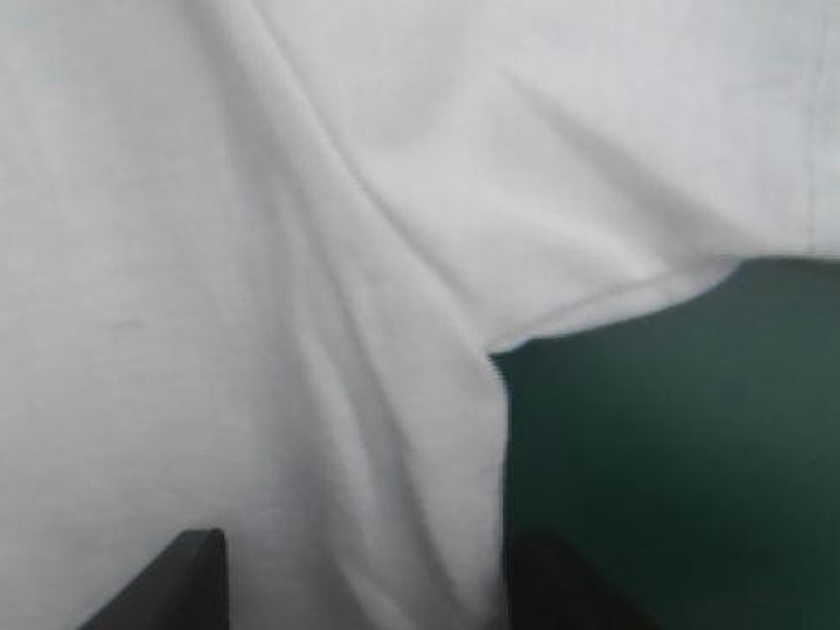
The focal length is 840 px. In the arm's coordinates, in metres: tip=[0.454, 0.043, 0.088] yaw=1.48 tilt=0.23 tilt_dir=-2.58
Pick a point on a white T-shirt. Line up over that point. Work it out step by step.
White T-shirt: at (171, 266)
Going straight down, the gripper lands at: (375, 580)
Gap right in the picture ≈ -0.030 m
Gap up in the picture ≈ 0.046 m
Picture right, in the arm's axes = (cos(yaw), sin(yaw)) = (cos(1.48), sin(1.48)) = (0.091, 0.996)
Picture up, in the arm's axes = (-sin(yaw), cos(yaw)) = (-0.996, 0.091)
Move = gap right × picture right + gap up × picture up = -0.030 × (0.091, 0.996) + 0.046 × (-0.996, 0.091) = (-0.049, -0.026) m
New position = tip + move = (0.454, 0.043) + (-0.049, -0.026) = (0.405, 0.017) m
Distance to move = √((-0.049)² + (-0.026)²) = 0.055 m
Already lined up (within 0.02 m)? 0.055 ≥ 0.02, so no
